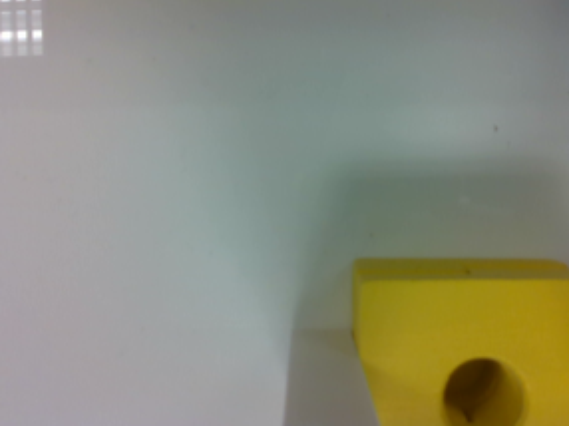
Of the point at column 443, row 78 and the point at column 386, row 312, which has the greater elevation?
the point at column 386, row 312
